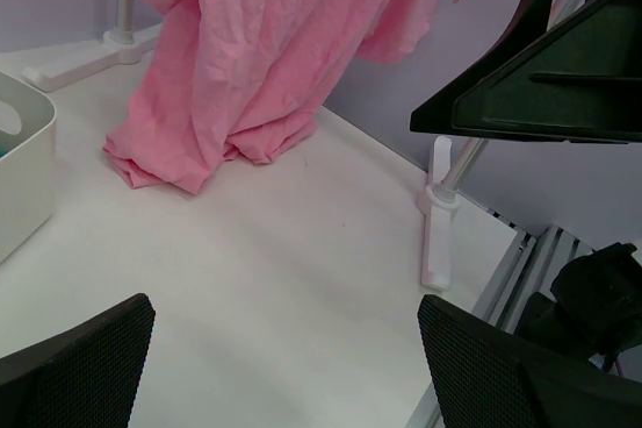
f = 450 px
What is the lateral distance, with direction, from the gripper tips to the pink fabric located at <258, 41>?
0.038 metres left
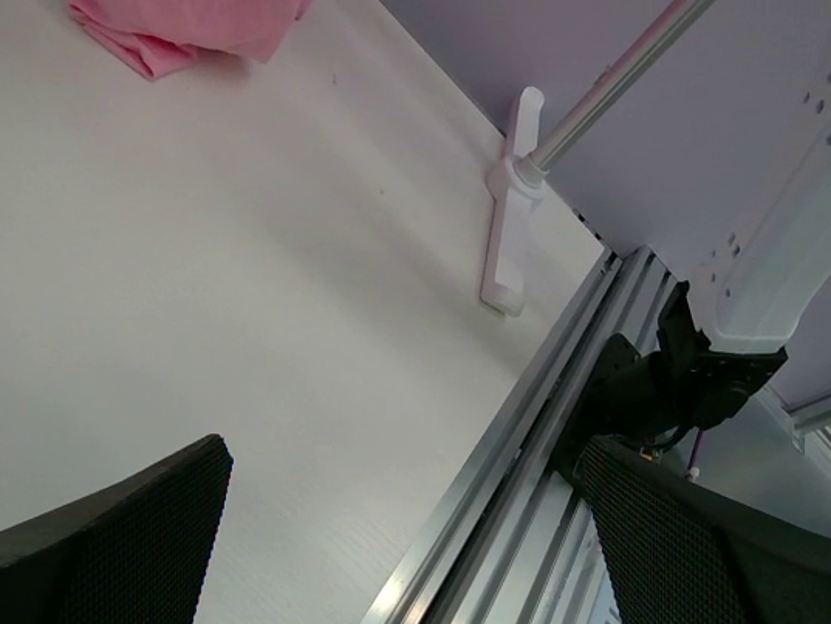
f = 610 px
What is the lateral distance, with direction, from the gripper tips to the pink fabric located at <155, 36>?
0.174 metres left
